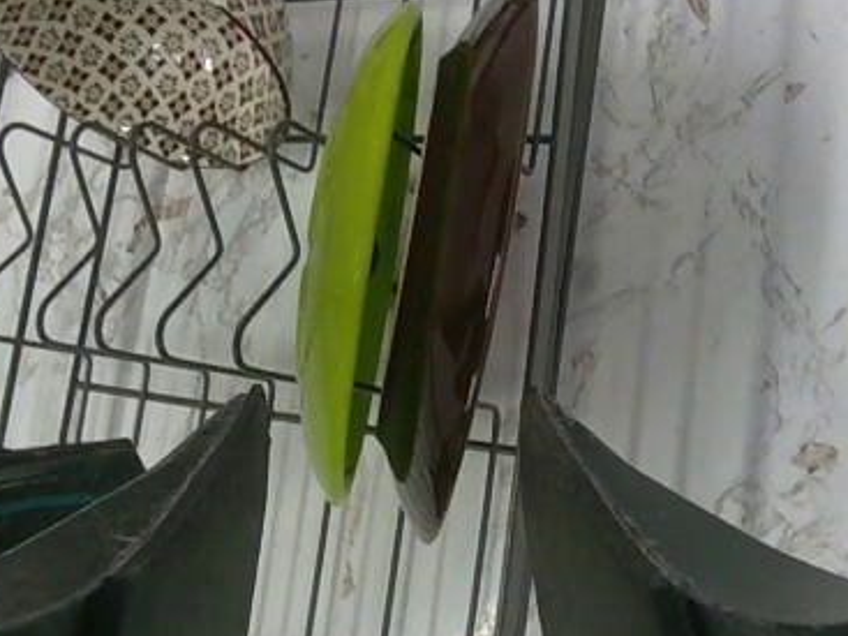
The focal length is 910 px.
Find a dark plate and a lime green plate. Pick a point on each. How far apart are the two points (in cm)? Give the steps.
Dark plate: pixel (484, 86), depth ≈ 20.3 cm
Lime green plate: pixel (350, 271), depth ≈ 20.6 cm
Difference in the image plane ≈ 5.1 cm
Depth difference = 20.6 - 20.3 = 0.3 cm
Distance = √(difference in the image plane² + depth difference²) = √(5.1² + 0.3²) = 5.1 cm
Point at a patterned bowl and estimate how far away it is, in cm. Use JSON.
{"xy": [135, 5], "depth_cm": 36.4}
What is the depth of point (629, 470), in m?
0.109
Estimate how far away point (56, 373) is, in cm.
42.1
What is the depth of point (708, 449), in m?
0.295
